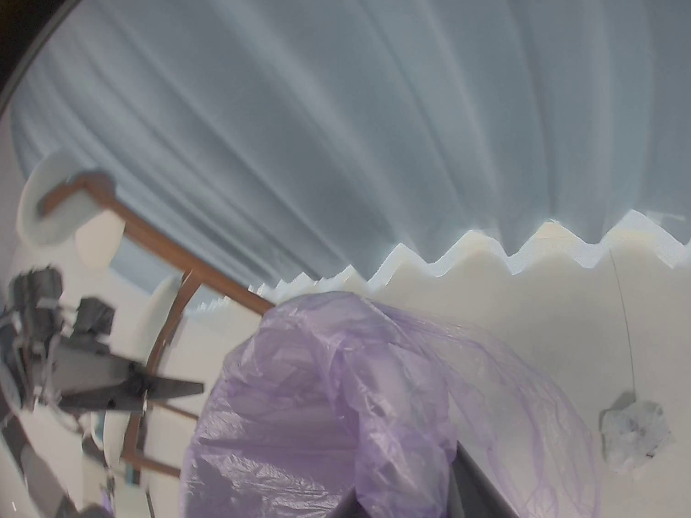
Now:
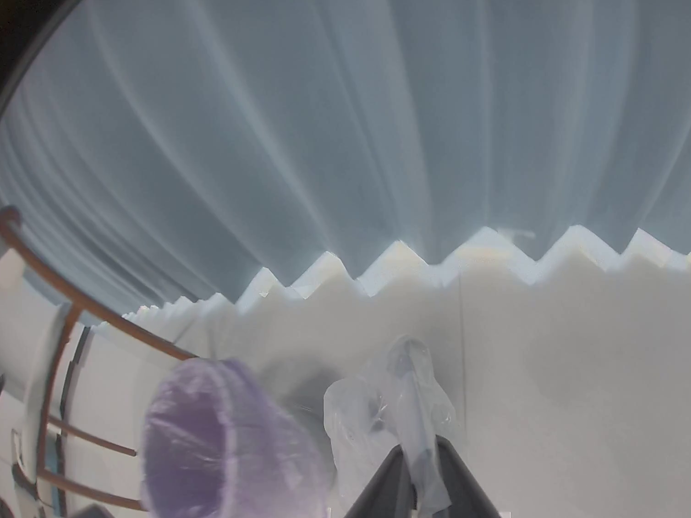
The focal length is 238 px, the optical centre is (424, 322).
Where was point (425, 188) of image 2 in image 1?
[604, 167]
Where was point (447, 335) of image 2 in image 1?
[610, 314]
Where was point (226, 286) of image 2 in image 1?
[360, 262]
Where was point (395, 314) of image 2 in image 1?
[554, 292]
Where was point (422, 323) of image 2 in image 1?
[584, 302]
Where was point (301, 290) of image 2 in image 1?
[441, 268]
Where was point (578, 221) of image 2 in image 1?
out of view
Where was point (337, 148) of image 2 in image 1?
[519, 120]
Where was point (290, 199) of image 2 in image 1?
[445, 172]
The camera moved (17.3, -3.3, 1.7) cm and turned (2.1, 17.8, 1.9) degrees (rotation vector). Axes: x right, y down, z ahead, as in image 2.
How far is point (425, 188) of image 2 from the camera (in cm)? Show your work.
Same point in image 1: (604, 167)
Lens distortion: too large to triangulate
Depth by eye ≈ 33.6 cm
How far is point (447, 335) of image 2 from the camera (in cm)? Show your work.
Same point in image 1: (610, 314)
Lens distortion: too large to triangulate
Depth by eye ≈ 44.9 cm
